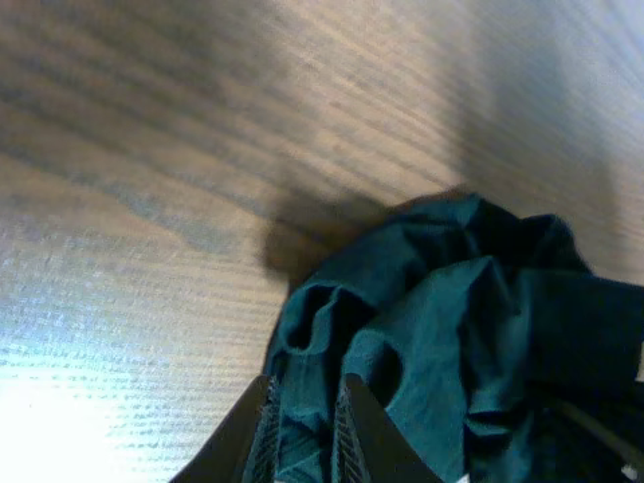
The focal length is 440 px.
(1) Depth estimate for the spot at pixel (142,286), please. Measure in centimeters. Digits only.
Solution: 16.3
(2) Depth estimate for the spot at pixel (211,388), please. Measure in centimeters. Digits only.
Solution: 18.3
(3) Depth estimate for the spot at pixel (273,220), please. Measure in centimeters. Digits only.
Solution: 19.2
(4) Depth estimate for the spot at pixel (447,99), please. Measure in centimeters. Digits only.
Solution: 24.7
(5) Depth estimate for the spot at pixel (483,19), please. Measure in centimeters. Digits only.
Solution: 25.7
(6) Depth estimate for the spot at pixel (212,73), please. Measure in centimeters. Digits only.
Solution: 16.9
